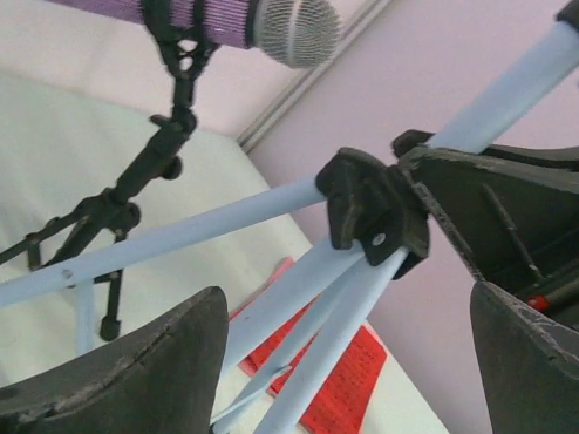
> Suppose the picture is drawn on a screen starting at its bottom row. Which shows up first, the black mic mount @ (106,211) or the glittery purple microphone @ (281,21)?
the black mic mount
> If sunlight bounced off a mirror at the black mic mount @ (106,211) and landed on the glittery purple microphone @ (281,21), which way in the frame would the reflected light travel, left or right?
right
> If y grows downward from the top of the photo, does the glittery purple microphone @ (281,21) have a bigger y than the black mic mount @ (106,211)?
no
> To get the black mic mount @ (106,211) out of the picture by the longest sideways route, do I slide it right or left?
right
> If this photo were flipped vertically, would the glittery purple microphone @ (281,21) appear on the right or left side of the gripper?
left
